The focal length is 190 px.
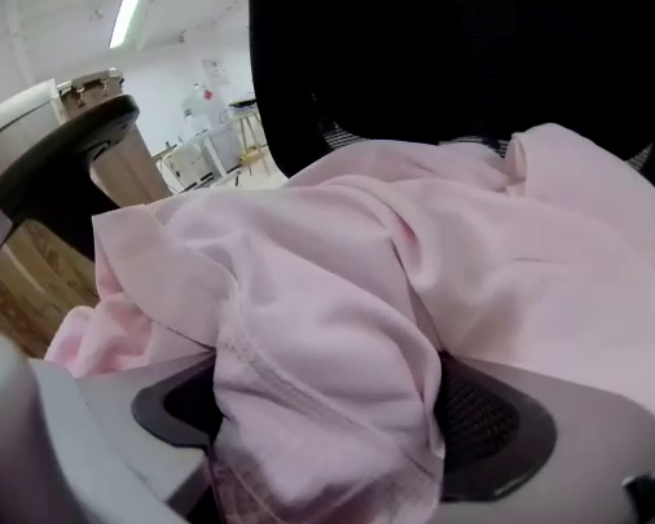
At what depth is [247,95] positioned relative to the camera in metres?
1.687

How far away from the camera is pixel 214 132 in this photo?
2415 mm

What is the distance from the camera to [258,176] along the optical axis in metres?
2.311

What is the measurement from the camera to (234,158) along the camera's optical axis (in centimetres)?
312.9

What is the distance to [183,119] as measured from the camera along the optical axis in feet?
8.581

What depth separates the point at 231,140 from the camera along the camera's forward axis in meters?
2.920

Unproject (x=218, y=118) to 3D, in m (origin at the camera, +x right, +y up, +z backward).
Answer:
(-1.941, 2.493, -2.693)

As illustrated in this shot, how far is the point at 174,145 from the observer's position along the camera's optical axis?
2.515 meters

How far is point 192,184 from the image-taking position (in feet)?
9.622

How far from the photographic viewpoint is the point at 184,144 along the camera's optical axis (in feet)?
7.656

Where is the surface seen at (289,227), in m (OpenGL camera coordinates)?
(-0.021, 0.019, -0.103)
